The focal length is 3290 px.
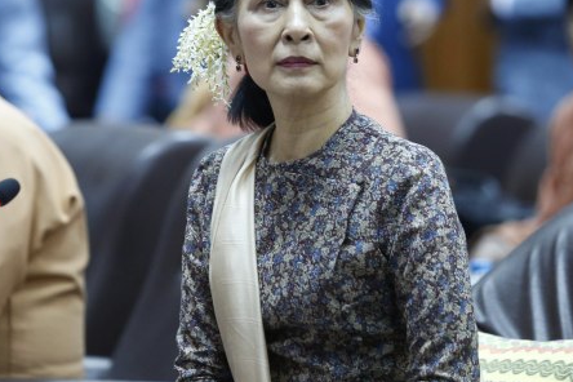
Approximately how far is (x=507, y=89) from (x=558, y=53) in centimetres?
34

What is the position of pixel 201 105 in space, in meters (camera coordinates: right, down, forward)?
(-0.25, -0.25, 9.71)

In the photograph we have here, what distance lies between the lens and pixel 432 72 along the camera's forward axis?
14.6 meters

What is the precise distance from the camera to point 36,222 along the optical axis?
5.47 m

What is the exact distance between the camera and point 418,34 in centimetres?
1159

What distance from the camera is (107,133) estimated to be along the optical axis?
7306 mm

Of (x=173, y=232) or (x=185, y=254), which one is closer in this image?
(x=185, y=254)

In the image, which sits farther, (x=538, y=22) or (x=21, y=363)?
(x=538, y=22)

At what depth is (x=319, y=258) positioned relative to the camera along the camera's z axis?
3.96 m

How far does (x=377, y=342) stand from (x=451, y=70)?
34.7 ft

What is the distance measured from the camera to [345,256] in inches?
154

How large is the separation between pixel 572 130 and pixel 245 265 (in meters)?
4.15

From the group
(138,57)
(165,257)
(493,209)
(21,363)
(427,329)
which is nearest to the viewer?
(427,329)

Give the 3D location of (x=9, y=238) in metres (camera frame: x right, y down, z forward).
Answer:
(-0.44, 0.08, 5.28)

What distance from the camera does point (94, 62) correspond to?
37.7 feet

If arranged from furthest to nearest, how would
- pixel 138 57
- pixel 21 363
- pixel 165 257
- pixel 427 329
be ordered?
pixel 138 57 → pixel 165 257 → pixel 21 363 → pixel 427 329

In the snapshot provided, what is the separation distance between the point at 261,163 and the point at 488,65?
1039cm

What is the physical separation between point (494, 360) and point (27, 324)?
981mm

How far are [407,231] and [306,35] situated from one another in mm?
288

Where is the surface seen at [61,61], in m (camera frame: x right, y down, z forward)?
(-0.77, -0.44, 11.30)

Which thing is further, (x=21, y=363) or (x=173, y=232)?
(x=173, y=232)

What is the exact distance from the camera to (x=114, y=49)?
11.2 meters

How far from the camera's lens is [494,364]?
4855 mm
